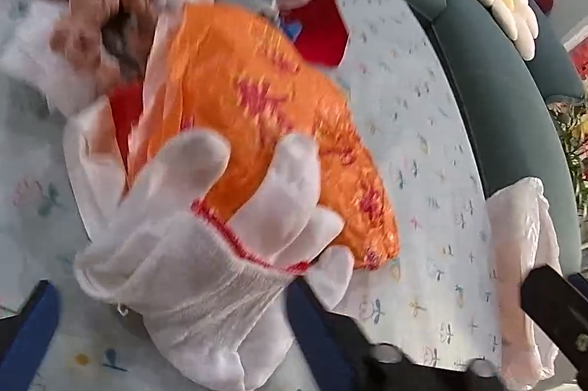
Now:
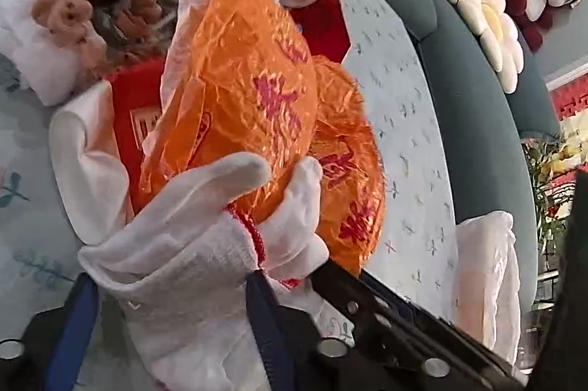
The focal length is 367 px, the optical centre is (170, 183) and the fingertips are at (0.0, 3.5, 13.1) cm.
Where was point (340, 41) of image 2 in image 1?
[339, 35]
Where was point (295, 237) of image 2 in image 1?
[289, 217]
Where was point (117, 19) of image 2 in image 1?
[127, 42]
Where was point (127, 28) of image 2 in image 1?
[137, 48]
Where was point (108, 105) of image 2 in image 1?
[107, 118]
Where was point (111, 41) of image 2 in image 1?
[125, 61]
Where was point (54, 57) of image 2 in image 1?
[74, 82]
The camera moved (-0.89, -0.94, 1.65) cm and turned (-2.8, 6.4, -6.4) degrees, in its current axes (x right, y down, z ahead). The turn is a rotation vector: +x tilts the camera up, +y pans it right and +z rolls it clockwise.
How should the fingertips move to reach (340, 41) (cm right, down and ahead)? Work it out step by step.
Match in image 1: (339, 35)
Lens distortion: too large to triangulate
Estimated depth: about 22.3 cm
Right of the camera: about 11.9 cm
Down from the camera: about -10.0 cm
Offset = (right, down, depth) - fingertips = (11.9, -10.0, 22.3) - (0.0, 3.5, 13.1) = (11.9, -13.5, 9.2) cm
Between the fingers? no
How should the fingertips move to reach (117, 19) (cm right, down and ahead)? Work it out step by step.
Match in image 1: (127, 42)
Lens distortion: too large to triangulate
Estimated depth: about 15.8 cm
Right of the camera: about -2.5 cm
Down from the camera: about -7.7 cm
Offset = (right, down, depth) - fingertips = (-2.5, -7.7, 15.8) - (0.0, 3.5, 13.1) = (-2.5, -11.2, 2.7) cm
Between the fingers? no
